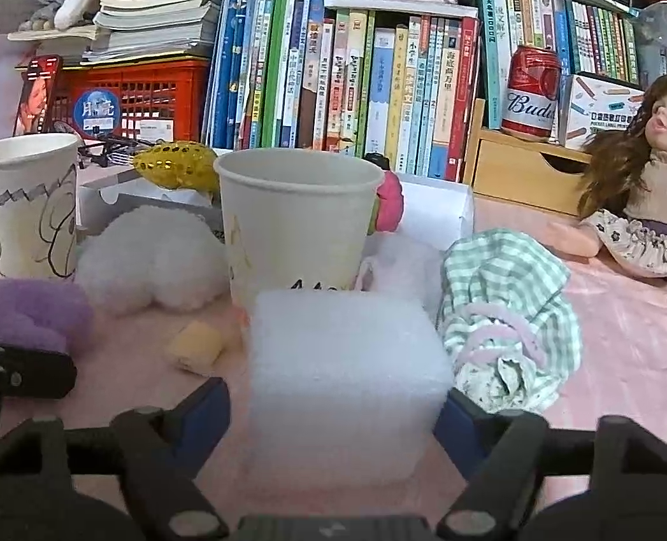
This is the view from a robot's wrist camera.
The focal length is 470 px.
**distance the cat cup at x=299, y=221 and point x=151, y=469
No need to be exact.**
5 inches

**The white foam block at x=346, y=371 to point x=300, y=153, how far? No need to be exact.**
6 inches

**Measure the straight-line distance from point x=58, y=384 to point x=485, y=160. No need to be exact.**
21 inches

**Please report the distance between the lens and the cat cup at x=299, y=221. No need to be exact.**
7 inches

